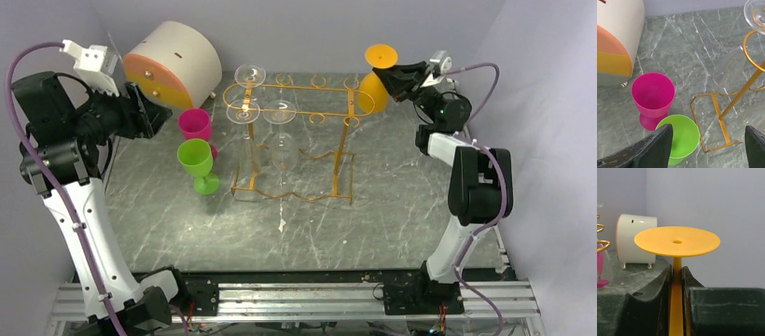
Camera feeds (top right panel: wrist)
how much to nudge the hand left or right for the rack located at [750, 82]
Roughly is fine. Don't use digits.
Seven centimetres to the right

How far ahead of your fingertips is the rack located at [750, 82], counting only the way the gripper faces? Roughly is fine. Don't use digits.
Eighteen centimetres

